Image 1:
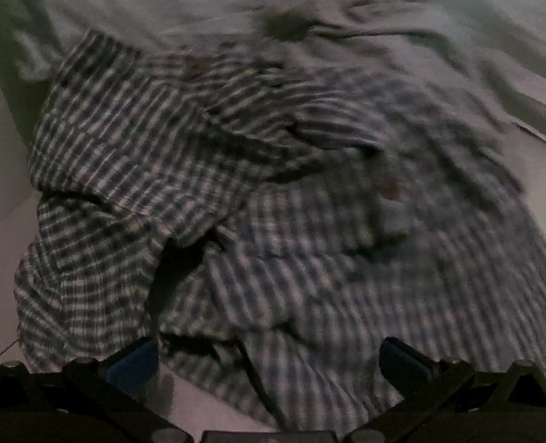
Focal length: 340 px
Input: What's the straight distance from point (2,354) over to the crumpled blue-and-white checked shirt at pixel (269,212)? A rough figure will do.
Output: around 24 cm
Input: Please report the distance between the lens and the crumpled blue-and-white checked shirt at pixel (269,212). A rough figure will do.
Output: around 19 cm
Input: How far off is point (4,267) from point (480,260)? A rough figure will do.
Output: around 39 cm
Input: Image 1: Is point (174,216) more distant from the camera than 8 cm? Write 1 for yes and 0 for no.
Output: 1
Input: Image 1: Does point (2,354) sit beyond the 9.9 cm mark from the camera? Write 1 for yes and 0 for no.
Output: 1
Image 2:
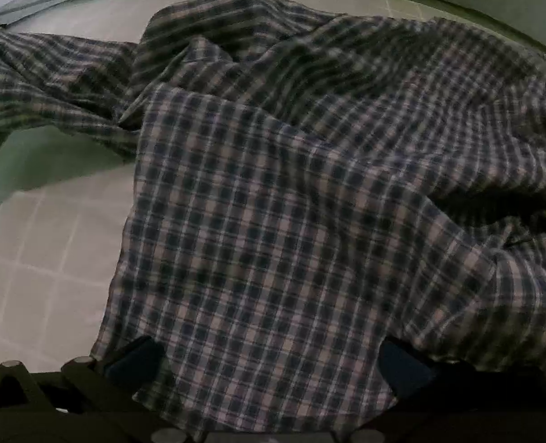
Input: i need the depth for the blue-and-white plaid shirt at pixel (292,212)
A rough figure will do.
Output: around 14 cm
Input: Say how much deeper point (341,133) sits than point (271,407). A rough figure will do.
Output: around 6 cm
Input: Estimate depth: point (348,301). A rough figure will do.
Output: around 14 cm
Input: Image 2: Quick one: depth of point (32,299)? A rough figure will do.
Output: around 14 cm
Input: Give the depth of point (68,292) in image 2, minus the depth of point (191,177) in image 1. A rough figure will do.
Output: -6 cm
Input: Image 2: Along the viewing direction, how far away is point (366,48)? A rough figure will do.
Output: around 20 cm
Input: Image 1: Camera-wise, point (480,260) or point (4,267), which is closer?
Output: point (480,260)
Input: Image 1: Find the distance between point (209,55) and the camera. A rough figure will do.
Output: around 22 cm
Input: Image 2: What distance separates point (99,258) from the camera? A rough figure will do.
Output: around 16 cm
